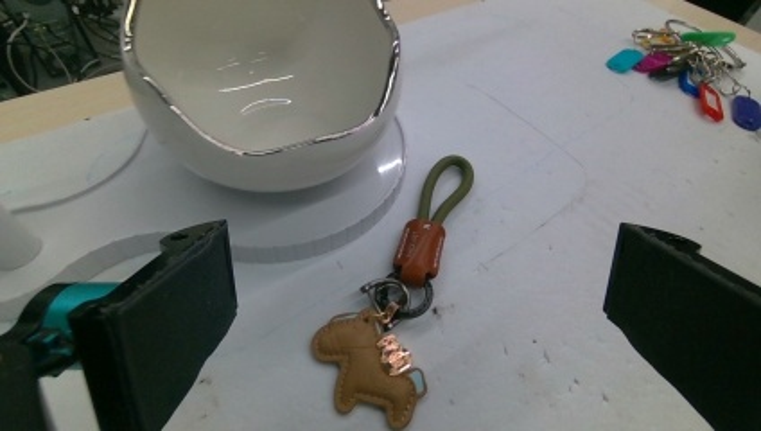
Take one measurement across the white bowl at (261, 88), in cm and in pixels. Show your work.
Physical size ≈ 11.8 cm
Edges: (131, 96), (397, 96)
Size in the image = 397 - 131 = 266 px
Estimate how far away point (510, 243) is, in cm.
23.2
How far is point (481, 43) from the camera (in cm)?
37.3
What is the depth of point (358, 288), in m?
0.21
